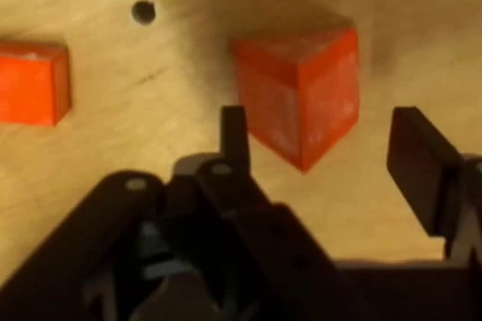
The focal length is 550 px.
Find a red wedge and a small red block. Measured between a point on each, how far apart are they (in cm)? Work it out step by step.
Red wedge: at (299, 85), depth ~ 16.9 cm
Small red block: at (11, 87), depth ~ 20.1 cm
Gap across the image ~ 10.2 cm
Depth gap = 20.1 - 16.9 = 3.2 cm
Total distance = sqrt(gap across the image**2 + depth gap**2) = sqrt(10.2**2 + 3.2**2) = 10.7 cm
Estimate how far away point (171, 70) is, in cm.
21.3
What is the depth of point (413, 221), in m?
0.234
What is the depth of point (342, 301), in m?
0.076
